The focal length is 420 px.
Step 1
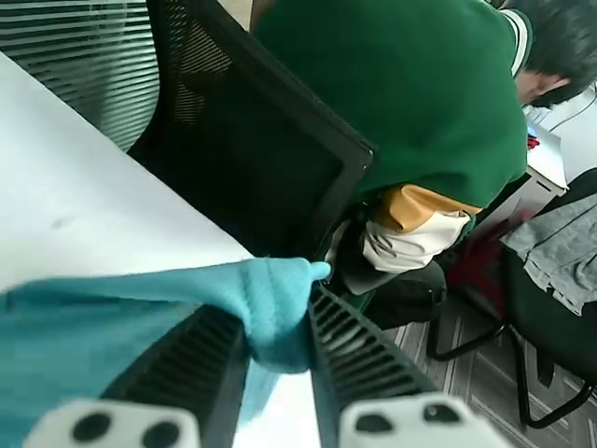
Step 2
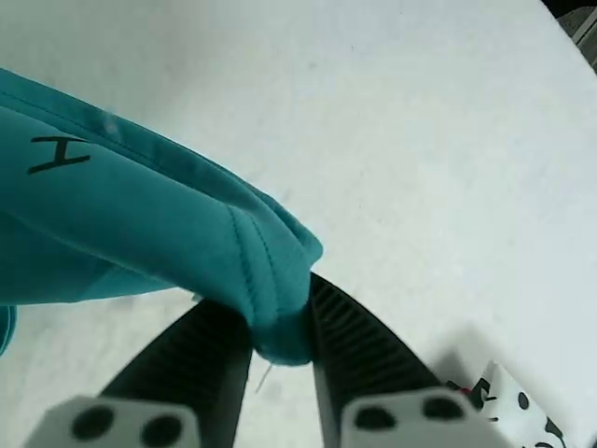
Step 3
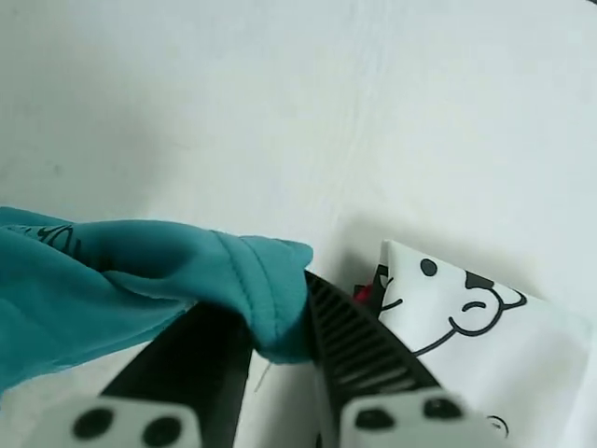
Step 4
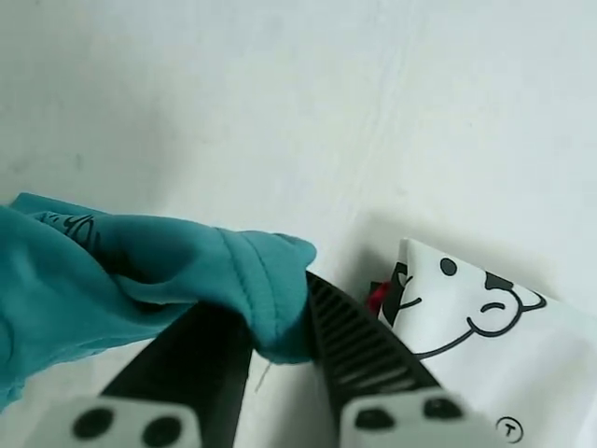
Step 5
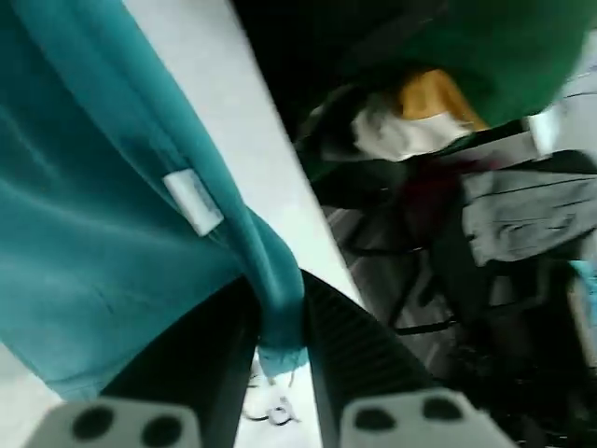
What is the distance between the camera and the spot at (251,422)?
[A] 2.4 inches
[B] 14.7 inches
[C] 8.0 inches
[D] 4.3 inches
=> B
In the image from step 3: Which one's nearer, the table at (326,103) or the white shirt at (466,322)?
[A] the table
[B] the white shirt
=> B
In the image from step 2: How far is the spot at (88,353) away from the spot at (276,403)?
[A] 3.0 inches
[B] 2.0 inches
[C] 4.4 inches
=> C
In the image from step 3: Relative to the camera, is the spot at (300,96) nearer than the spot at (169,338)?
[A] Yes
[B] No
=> B
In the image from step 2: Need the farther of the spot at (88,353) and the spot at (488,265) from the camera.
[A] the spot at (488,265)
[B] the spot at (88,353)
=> A
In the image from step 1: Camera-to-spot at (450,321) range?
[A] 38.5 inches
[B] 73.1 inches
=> B
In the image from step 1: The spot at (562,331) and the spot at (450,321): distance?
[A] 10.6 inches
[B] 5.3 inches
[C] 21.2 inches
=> C
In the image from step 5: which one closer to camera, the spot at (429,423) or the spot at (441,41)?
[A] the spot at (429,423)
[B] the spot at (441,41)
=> A
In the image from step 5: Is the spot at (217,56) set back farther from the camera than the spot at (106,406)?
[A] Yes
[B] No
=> A
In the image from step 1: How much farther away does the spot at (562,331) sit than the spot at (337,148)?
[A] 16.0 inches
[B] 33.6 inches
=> B
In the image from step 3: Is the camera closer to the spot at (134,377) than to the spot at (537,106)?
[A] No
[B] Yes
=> B
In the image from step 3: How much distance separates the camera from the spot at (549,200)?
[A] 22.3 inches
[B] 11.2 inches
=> B
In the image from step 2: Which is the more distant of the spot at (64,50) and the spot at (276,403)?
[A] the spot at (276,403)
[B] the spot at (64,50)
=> A
